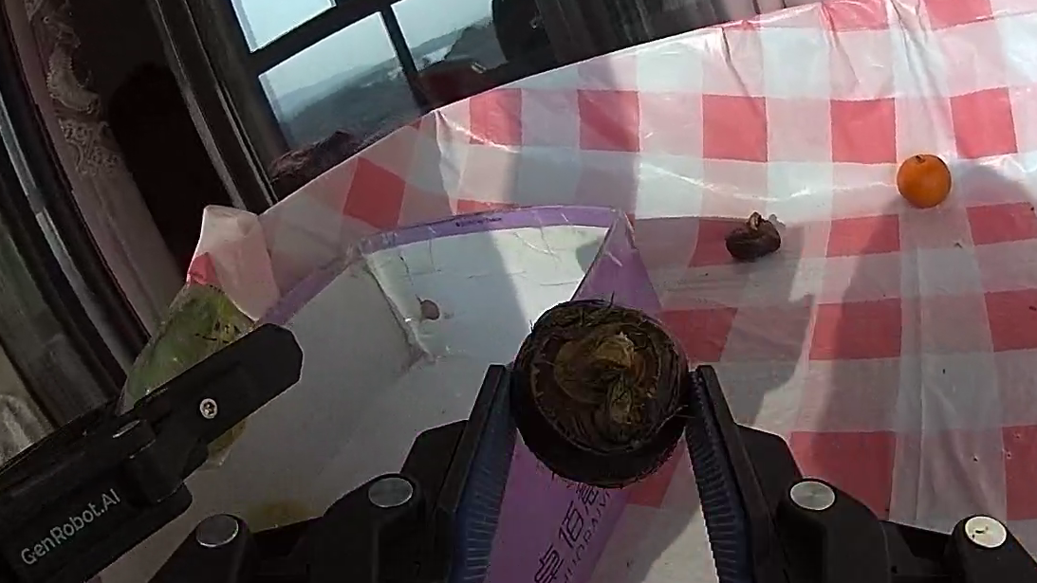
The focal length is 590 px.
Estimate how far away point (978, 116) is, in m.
0.397
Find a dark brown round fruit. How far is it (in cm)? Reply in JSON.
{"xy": [597, 386], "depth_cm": 11.0}
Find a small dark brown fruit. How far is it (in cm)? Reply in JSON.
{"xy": [754, 238], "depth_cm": 43.7}
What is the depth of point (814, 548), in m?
0.068
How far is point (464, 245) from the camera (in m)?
0.399
